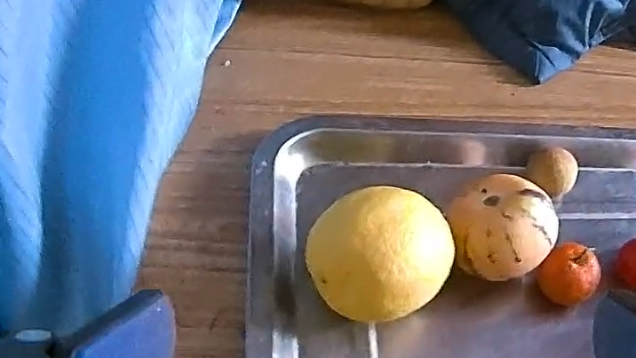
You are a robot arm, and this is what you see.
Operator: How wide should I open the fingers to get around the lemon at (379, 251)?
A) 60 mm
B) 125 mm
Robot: A
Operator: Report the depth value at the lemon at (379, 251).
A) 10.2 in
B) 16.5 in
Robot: A
